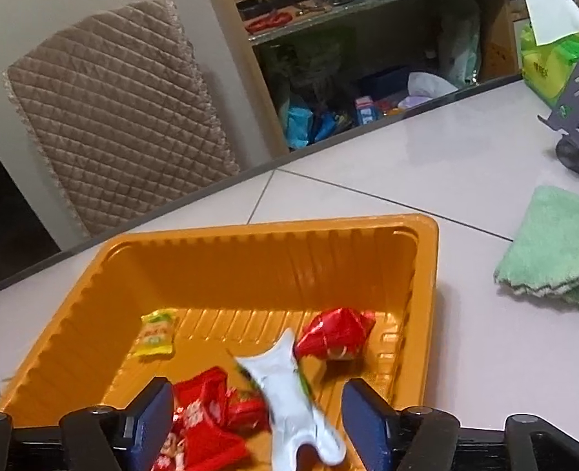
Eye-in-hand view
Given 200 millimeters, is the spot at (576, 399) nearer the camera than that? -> No
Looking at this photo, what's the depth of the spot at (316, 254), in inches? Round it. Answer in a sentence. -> Looking through the camera, the spot at (316, 254) is about 13 inches away.
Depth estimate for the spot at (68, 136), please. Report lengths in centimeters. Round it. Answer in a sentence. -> The distance from the camera to the spot at (68, 136) is 103 centimeters.
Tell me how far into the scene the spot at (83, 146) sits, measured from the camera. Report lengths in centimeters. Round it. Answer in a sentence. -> Along the camera's viewing axis, the spot at (83, 146) is 105 centimeters out.
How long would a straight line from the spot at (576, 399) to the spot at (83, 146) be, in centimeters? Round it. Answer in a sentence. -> The vector from the spot at (576, 399) to the spot at (83, 146) has a length of 108 centimeters.
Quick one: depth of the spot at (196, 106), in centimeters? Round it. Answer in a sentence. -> The spot at (196, 106) appears at a camera distance of 106 centimeters.
